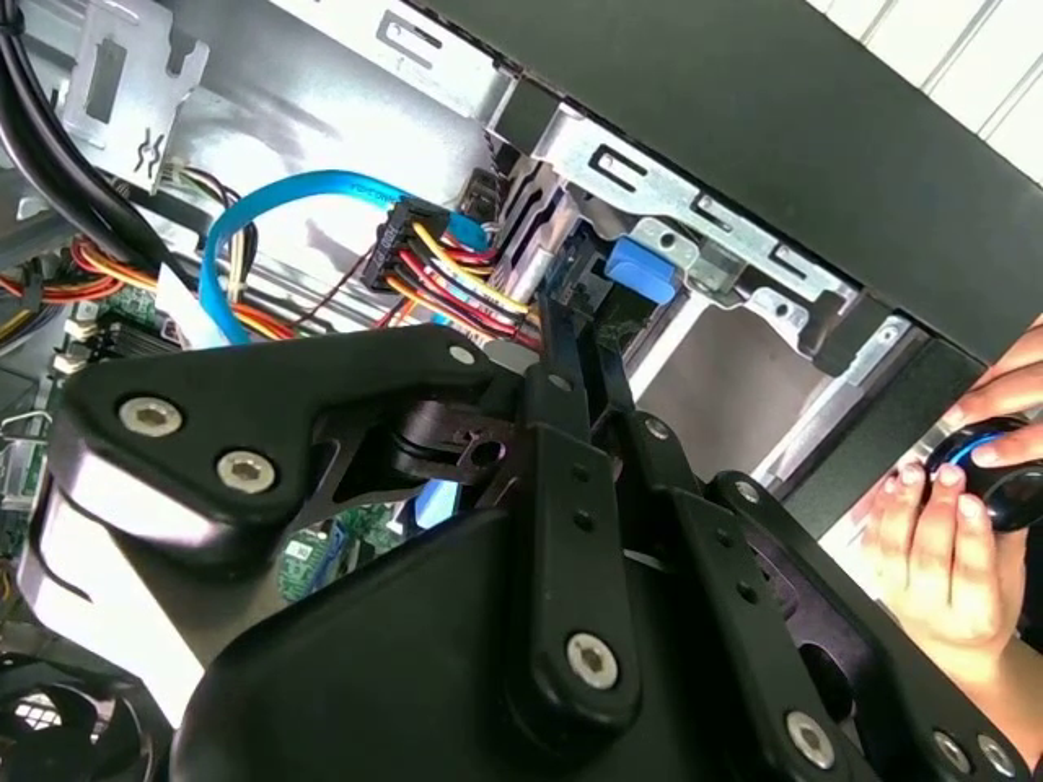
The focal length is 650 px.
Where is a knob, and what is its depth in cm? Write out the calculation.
Location: (1007, 489)
Edge pixels: (968, 428), (1013, 531)
Apparent span = √((1013 − 968)² + (531 − 428)²) = 112 px
True span ≈ 6.0 cm
Depth = focal length × true span ÷ apparent span = 650 × 6.0 ÷ 112 = 34.8 cm
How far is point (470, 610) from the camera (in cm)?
7.1
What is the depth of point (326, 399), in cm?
8.6
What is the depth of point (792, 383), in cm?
20.0
